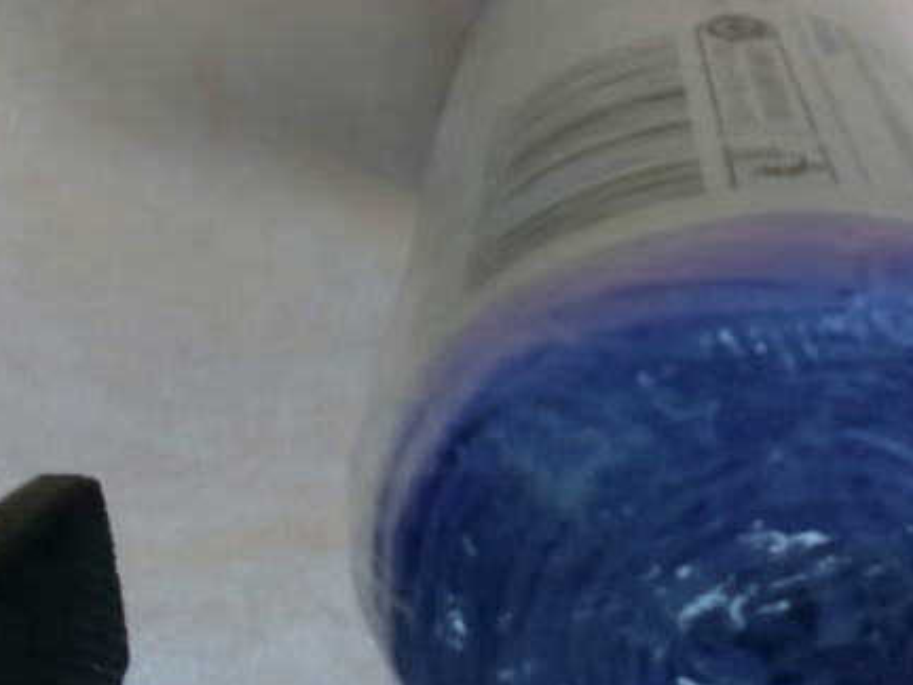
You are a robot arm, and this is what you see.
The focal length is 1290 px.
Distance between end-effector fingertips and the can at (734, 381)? About 42 mm.
